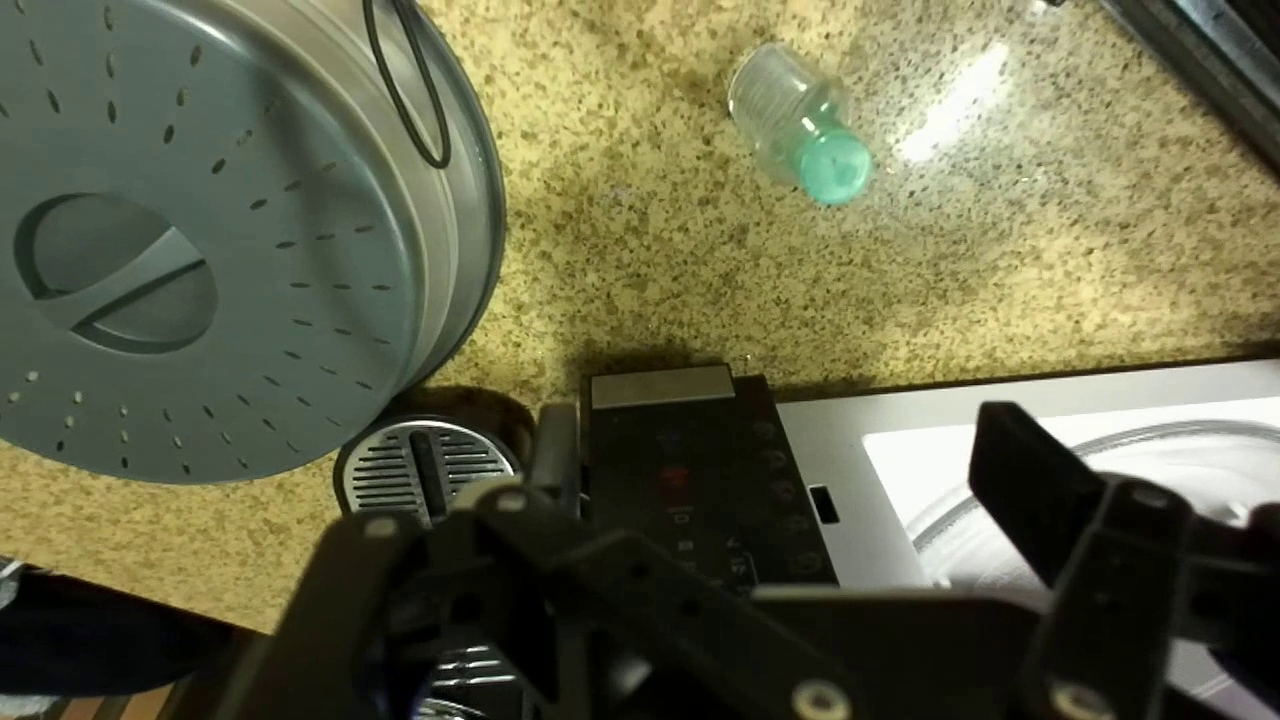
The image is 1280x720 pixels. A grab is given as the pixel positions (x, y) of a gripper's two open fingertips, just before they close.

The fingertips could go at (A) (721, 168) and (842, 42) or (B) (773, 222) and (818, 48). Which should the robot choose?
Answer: B

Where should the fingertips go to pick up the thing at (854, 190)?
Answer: [[745, 192], [872, 78]]

